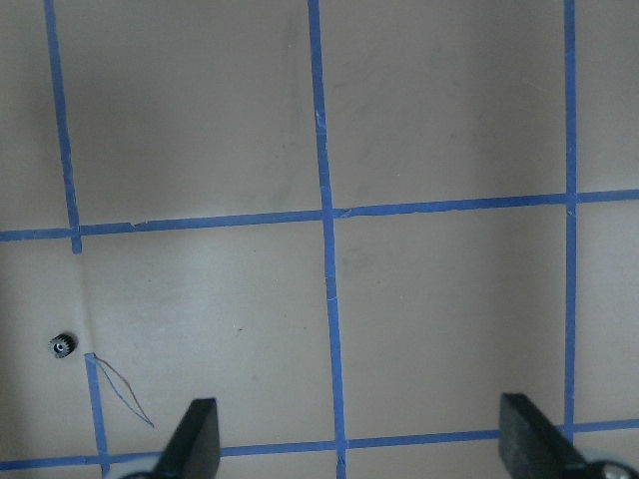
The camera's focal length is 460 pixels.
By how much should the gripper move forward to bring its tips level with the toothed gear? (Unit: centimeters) About 28.8 cm
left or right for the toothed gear Left
